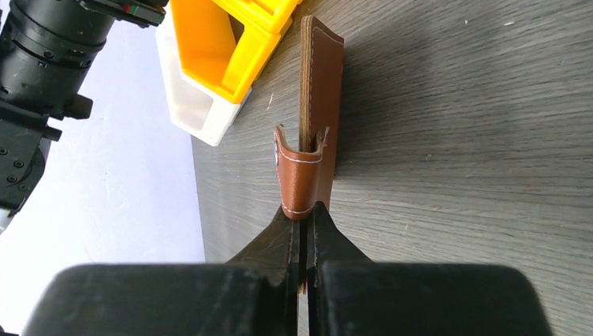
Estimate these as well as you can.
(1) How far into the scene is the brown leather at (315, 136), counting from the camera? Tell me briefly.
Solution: That's 128mm.
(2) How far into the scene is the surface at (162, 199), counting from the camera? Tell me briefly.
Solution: That's 787mm.
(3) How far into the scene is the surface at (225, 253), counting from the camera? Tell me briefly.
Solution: That's 601mm.
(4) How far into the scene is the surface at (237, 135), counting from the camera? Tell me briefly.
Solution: That's 471mm.
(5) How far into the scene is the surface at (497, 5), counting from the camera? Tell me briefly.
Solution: That's 148mm.
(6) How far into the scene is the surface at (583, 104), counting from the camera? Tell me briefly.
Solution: That's 124mm.
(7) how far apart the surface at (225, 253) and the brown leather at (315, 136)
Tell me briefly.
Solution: My estimate is 517mm.
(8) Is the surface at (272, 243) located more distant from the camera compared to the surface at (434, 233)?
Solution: No
